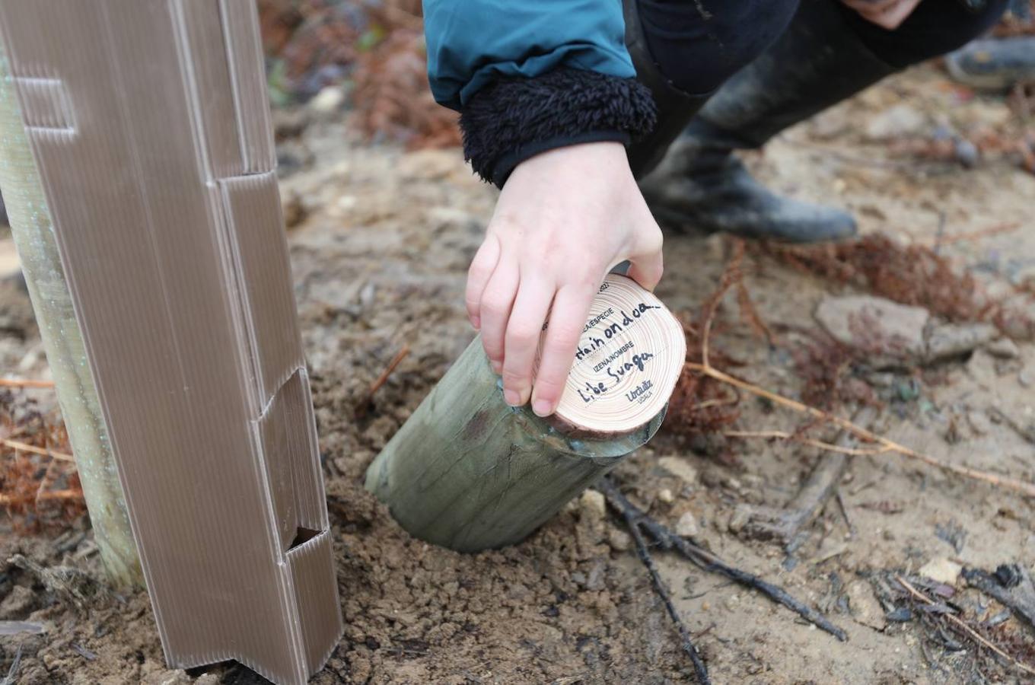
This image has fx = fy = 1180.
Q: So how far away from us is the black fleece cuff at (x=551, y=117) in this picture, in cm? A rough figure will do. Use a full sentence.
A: The depth of the black fleece cuff at (x=551, y=117) is 56 centimeters.
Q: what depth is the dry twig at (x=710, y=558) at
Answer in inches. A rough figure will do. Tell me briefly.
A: The dry twig at (x=710, y=558) sits 29 inches from the camera.
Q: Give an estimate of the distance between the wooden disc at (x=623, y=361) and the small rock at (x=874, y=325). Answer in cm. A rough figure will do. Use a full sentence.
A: A straight line from the wooden disc at (x=623, y=361) to the small rock at (x=874, y=325) would be 41 centimeters long.
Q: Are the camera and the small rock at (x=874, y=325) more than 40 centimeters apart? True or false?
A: True
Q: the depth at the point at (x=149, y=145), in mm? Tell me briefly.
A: The point at (x=149, y=145) is at a depth of 491 millimeters.
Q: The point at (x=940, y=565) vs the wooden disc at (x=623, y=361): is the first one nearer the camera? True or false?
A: False
